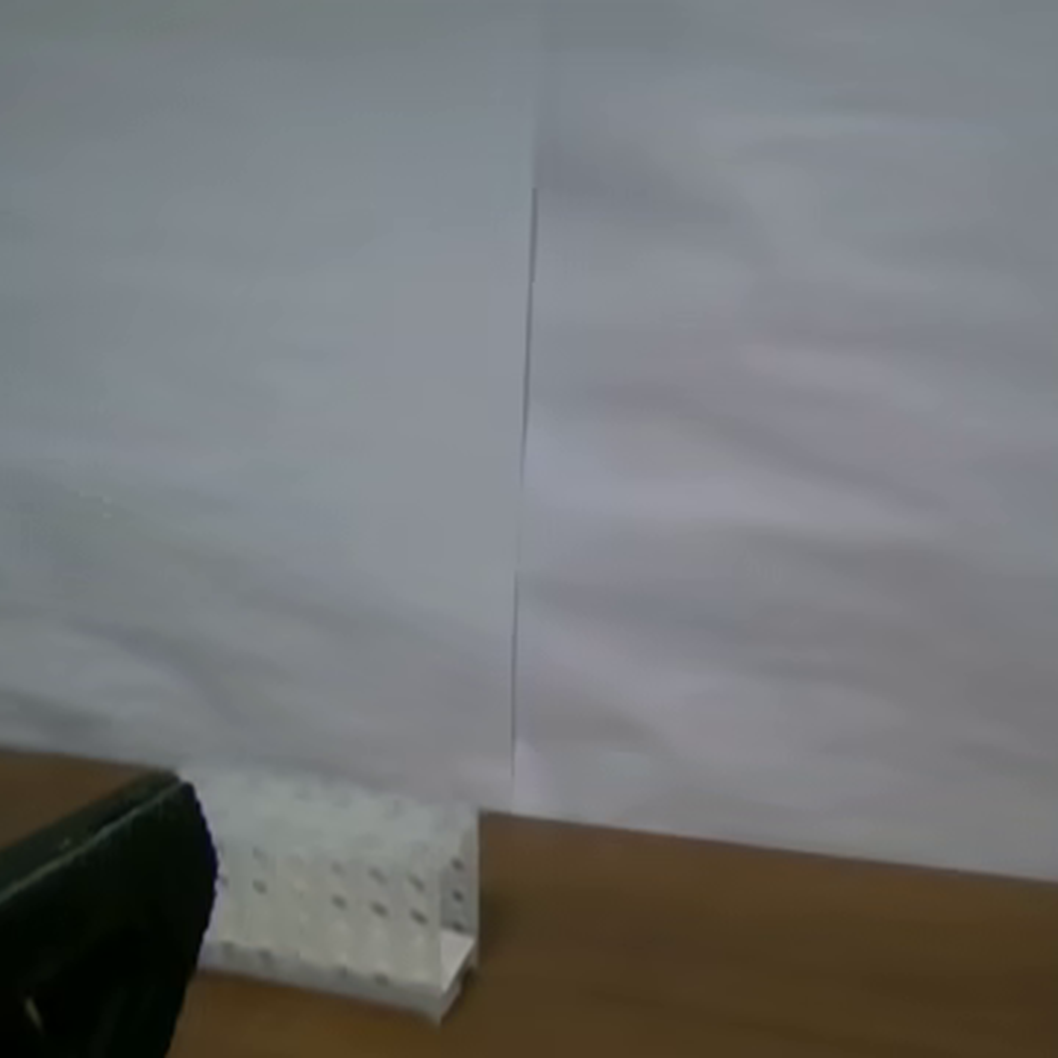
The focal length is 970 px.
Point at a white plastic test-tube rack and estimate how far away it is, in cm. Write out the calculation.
Location: (345, 912)
Edges: (305, 985), (347, 787)
Size in the image = √((347 − 305)² + (985 − 787)²) = 202 px
Physical size ≈ 10.6 cm
Distance from the camera = focal length × physical size / size in the image = 970 × 10.6 / 202 = 50.9 cm
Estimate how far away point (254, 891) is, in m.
0.502
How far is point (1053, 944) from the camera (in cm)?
57.7
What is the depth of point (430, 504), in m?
0.652
